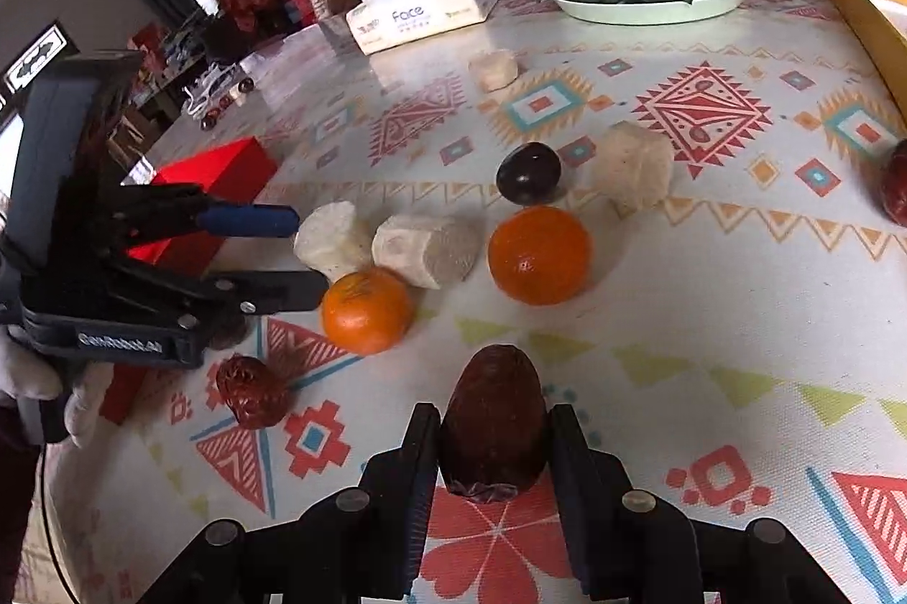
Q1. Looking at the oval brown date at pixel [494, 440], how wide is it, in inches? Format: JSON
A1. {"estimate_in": 1.1}

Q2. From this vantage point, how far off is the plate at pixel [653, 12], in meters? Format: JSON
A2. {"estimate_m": 0.245}

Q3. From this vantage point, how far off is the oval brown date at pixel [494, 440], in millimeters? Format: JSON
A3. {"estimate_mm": 106}

